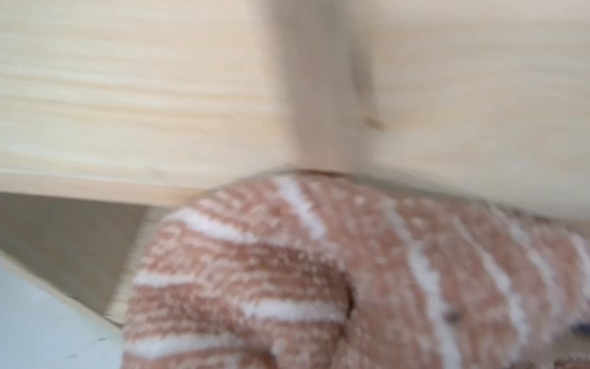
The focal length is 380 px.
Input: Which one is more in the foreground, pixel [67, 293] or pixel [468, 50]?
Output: Pixel [468, 50].
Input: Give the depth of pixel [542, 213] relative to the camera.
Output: 7.9 cm.
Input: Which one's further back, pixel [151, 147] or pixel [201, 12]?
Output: Pixel [201, 12].
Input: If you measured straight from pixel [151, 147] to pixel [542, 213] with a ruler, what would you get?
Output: 9.1 cm.
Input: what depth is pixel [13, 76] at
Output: 11.7 cm.
